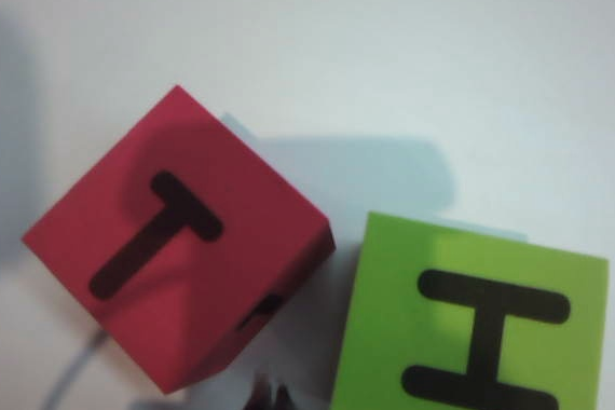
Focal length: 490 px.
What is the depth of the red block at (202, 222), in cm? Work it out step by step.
Actual size ≈ 5.0 cm
Endpoints: (100, 325), (264, 162)
Apparent size = √((264 − 100)² + (325 − 162)²) = 231 px
Depth = focal length × actual size / apparent size = 490 × 5.0 / 231 = 10.6 cm
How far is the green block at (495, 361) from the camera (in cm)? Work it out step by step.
Actual size ≈ 5.1 cm
Endpoints: (345, 332), (597, 381)
Apparent size = √((597 − 345)² + (381 − 332)²) = 257 px
Depth = focal length × actual size / apparent size = 490 × 5.1 / 257 = 9.7 cm
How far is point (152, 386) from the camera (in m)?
0.151
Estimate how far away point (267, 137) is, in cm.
16.6
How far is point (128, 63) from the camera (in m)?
0.175
